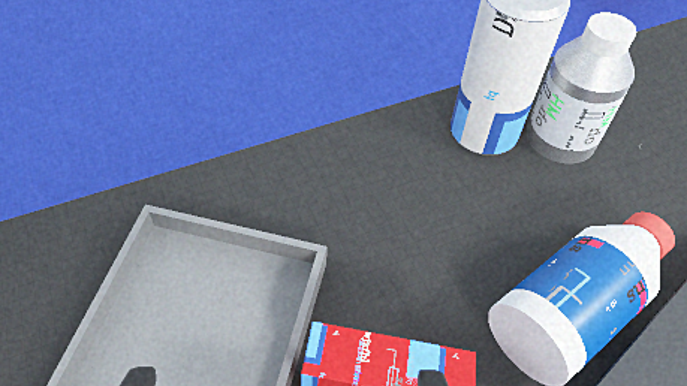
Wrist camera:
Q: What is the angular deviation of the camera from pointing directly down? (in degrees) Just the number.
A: 36
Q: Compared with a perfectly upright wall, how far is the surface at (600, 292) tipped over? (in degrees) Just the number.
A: 72
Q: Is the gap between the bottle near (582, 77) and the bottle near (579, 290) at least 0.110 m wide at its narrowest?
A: No.
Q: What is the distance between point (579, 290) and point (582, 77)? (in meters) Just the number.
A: 0.149
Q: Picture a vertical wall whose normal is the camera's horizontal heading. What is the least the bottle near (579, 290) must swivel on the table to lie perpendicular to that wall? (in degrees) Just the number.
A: 48
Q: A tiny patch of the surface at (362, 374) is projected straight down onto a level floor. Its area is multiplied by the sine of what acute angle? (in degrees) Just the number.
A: 90
